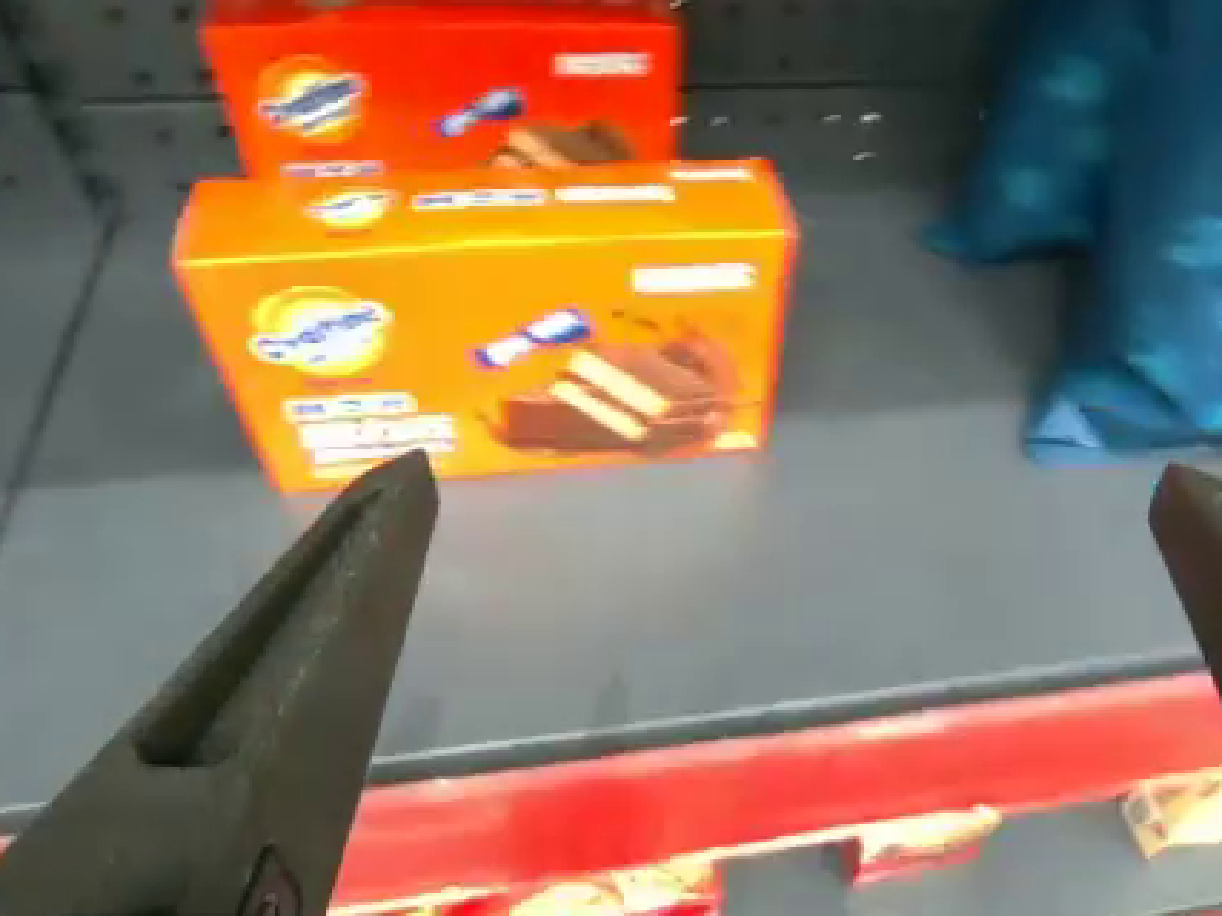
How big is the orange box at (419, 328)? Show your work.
Physical span ≈ 17.3 cm
Endpoints: (207, 338), (782, 312)
Span in pixels = √((782 - 207)² + (338 - 312)²) = 576 px
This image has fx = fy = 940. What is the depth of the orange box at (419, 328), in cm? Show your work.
Depth = focal length × physical span / span in pixels = 940 × 17.3 / 576 = 28.2 cm
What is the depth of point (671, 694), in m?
0.289
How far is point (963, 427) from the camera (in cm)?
37.4
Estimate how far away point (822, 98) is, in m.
0.461
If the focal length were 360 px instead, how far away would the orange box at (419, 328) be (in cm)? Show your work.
Depth = focal length × physical span / span in pixels = 360 × 17.3 / 576 = 10.8 cm
